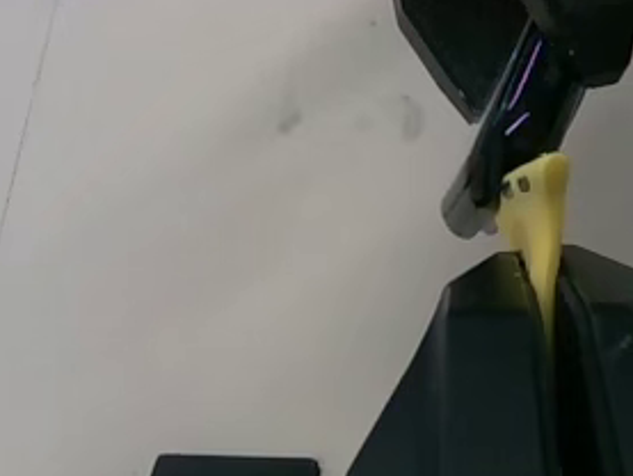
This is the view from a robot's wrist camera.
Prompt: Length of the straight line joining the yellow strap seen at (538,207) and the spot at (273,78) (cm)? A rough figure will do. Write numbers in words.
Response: twenty-three centimetres

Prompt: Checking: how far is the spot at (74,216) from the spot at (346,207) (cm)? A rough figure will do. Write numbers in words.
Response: fourteen centimetres

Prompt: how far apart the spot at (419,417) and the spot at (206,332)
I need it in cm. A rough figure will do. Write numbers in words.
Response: twenty centimetres

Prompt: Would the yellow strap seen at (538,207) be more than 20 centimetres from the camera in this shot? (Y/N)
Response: N

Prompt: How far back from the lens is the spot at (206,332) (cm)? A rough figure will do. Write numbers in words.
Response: twenty-six centimetres

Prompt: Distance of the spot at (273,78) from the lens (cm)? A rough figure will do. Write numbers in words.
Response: thirty-one centimetres

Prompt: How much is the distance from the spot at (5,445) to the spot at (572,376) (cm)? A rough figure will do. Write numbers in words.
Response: twenty-six centimetres

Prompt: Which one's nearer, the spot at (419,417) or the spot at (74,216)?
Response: the spot at (419,417)

